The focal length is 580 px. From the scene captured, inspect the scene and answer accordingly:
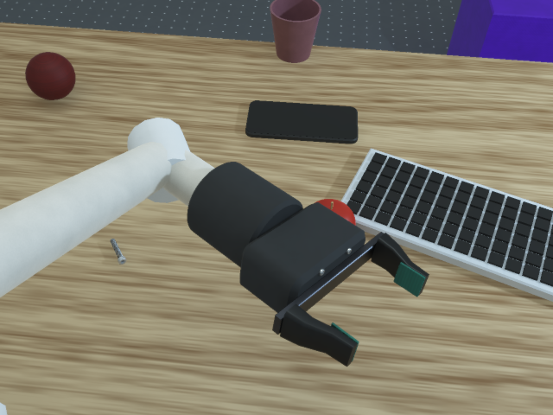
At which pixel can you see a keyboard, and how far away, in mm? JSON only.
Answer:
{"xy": [455, 221], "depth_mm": 682}

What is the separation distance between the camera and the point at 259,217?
17.28 inches

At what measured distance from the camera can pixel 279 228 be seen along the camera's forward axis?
0.44m

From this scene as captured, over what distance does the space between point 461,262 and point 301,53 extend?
1.403 ft

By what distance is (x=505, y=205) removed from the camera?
70.3 cm

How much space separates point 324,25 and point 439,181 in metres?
1.79

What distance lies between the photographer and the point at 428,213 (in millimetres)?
690

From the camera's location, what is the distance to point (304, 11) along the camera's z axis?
0.91 metres

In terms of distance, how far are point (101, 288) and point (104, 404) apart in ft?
0.43

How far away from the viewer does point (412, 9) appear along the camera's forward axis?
8.113ft

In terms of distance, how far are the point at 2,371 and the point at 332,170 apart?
1.449 ft

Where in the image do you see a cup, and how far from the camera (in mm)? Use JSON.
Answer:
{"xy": [295, 33], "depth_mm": 869}

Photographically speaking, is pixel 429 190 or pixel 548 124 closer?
pixel 429 190

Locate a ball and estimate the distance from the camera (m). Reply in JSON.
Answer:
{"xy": [50, 76], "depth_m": 0.795}

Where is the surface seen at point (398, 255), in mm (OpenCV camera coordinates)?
(95, 37, 454)

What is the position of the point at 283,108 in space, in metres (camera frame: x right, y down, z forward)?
(0.010, -0.141, 0.829)

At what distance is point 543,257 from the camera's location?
65.4cm

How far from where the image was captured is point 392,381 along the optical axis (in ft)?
1.86

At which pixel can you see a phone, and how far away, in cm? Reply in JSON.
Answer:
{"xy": [302, 122], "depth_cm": 81.0}

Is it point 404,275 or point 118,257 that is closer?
point 404,275
